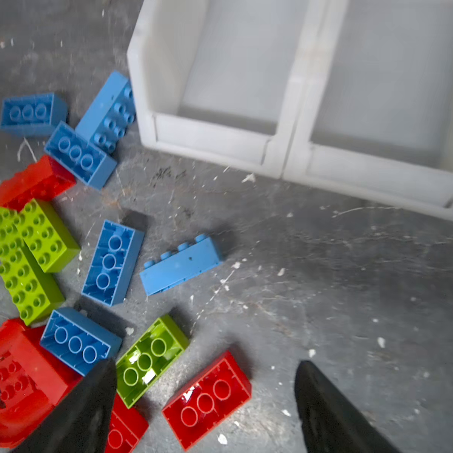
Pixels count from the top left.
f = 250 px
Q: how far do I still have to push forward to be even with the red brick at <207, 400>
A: about 2.2 in
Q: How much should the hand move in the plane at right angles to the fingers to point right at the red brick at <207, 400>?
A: 0.1 in right, then 4.4 in down
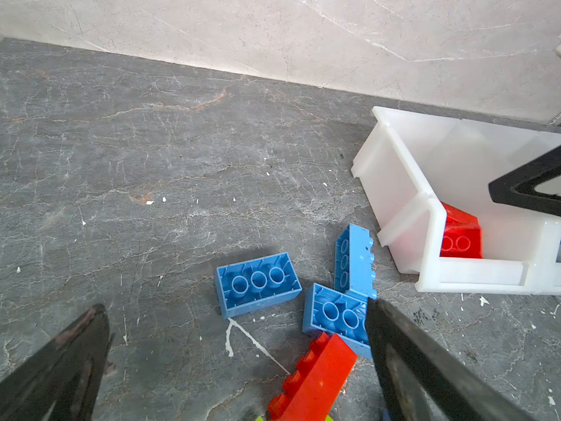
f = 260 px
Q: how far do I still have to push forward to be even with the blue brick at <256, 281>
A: about 3.8 in
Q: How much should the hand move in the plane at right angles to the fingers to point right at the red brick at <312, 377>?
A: 1.8 in right, then 3.8 in down
